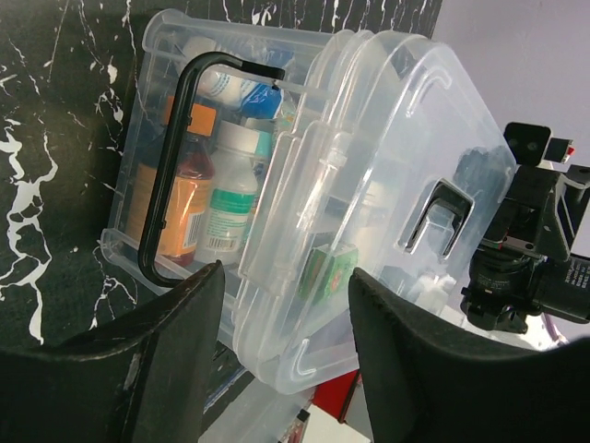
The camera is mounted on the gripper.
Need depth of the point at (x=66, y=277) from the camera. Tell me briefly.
211 millimeters, roughly.

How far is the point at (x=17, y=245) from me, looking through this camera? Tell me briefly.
180 millimeters, roughly.

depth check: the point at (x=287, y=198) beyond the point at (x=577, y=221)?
Nope

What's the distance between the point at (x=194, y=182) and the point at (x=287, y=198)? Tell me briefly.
Just about 85 millimeters.

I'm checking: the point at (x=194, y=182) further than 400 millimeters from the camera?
Nope

